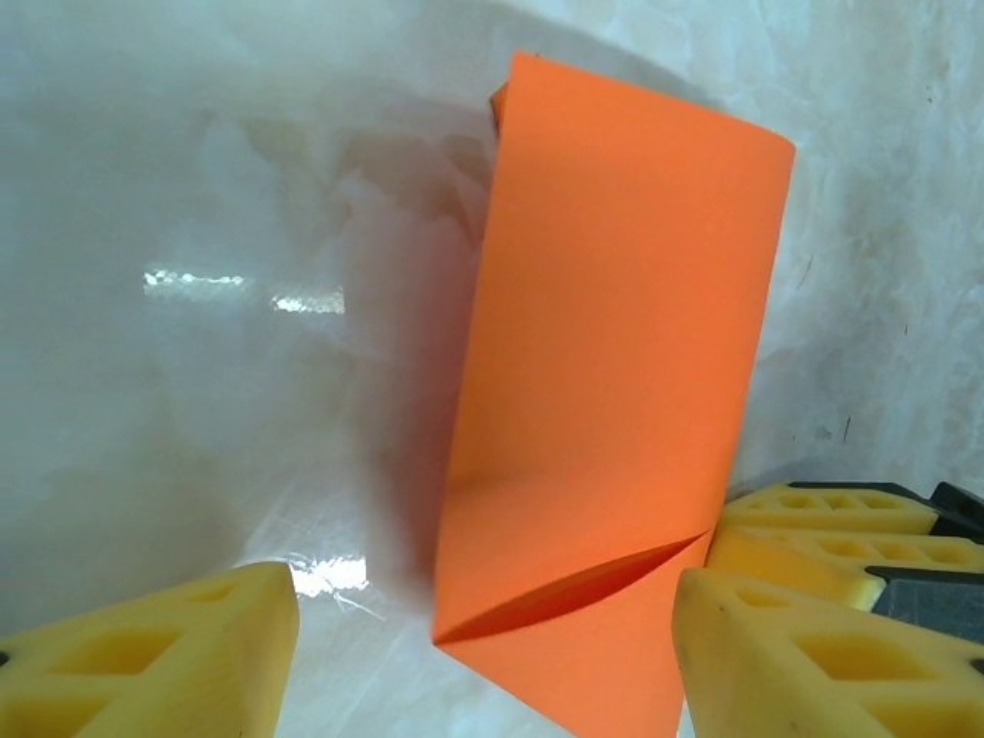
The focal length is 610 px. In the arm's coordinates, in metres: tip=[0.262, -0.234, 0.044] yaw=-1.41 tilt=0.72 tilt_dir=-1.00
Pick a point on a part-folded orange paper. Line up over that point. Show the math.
Part-folded orange paper: pixel (578, 561)
Going straight down, the gripper lands at: (386, 526)
Gap right in the picture ~ 0.033 m
Gap up in the picture ~ -0.010 m
Picture right, in the arm's axes = (cos(yaw), sin(yaw)) = (cos(-1.41), sin(-1.41)) = (0.160, -0.987)
Picture up, in the arm's axes = (-sin(yaw), cos(yaw)) = (0.987, 0.160)
Move = gap right * picture right + gap up * picture up = 0.033 * (0.160, -0.987) + (-0.010) * (0.987, 0.160) = (-0.005, -0.034) m
New position = tip + move = (0.262, -0.234) + (-0.005, -0.034) = (0.257, -0.268) m
Length of the move = sqrt((-0.005)**2 + (-0.034)**2) = 0.034 m
Lined up before moving (within 0.02 m)? 0.034 >= 0.02, so no
